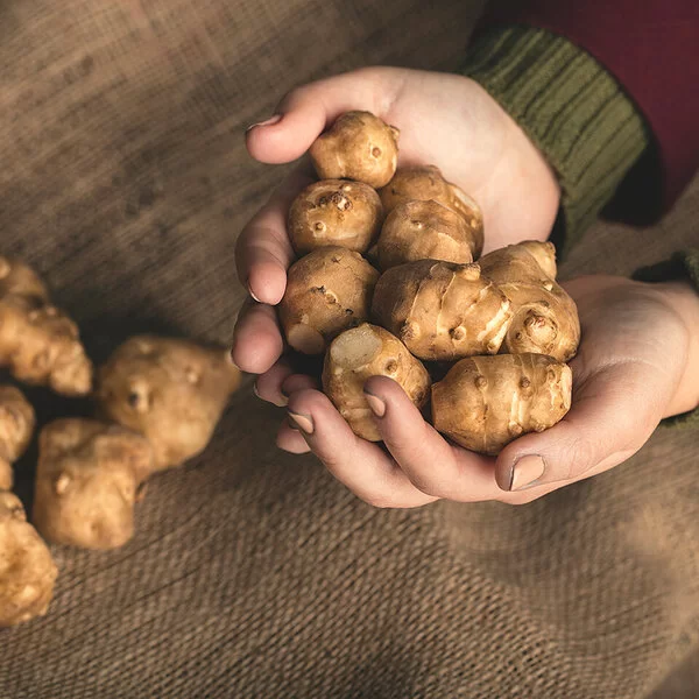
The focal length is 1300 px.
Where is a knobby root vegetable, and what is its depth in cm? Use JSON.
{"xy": [167, 394], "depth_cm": 59.5}
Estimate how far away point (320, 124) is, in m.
0.513
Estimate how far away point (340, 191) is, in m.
0.482
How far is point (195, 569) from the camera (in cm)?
57.6
